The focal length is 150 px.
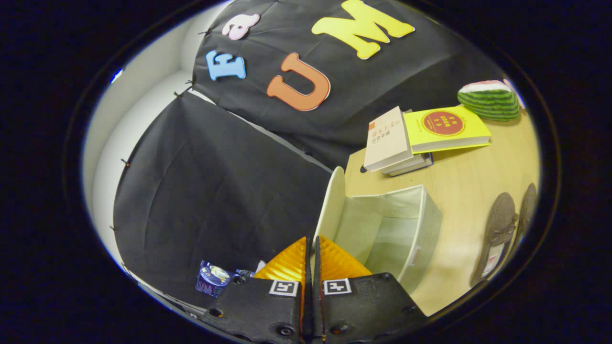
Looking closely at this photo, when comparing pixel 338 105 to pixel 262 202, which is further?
pixel 262 202

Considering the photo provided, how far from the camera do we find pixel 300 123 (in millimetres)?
847

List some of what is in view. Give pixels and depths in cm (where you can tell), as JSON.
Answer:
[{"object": "storage box", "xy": [420, 224], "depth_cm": 17.5}, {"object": "watermelon toy", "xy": [490, 101]}, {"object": "shoes", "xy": [502, 229]}, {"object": "books", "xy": [416, 139], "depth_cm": 34.0}, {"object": "desk", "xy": [478, 172]}, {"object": "lid", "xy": [331, 200]}]

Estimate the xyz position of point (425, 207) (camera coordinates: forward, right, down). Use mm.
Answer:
(190, 184, 62)

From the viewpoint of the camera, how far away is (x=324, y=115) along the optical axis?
0.743 meters

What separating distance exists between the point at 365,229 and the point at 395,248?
0.379ft

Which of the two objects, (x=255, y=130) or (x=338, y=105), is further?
(x=255, y=130)

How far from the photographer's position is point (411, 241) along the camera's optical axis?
300 mm

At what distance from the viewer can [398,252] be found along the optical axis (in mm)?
311

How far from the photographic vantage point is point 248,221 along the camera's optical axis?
34.78 inches

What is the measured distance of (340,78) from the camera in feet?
1.733

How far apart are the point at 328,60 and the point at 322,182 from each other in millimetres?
862

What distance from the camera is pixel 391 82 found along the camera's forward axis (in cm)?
44.6

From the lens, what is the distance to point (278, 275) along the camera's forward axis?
0.070 m

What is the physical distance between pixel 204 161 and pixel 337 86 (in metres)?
0.910

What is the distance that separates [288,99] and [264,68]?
250mm

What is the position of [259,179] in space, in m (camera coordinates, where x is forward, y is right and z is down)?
(0.941, -0.320, 0.043)

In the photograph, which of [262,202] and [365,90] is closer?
[365,90]
